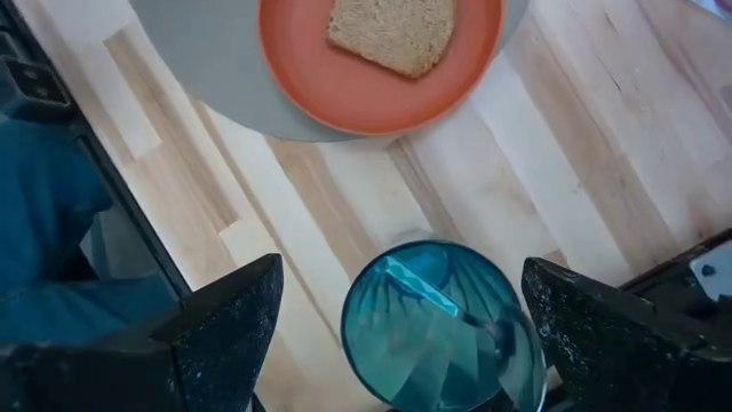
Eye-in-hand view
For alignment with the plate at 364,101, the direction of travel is left.
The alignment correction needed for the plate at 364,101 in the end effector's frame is 1.8 centimetres left and 3.0 centimetres up.
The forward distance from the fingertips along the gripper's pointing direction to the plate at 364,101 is 23.6 centimetres.
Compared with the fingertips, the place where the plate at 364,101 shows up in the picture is higher.
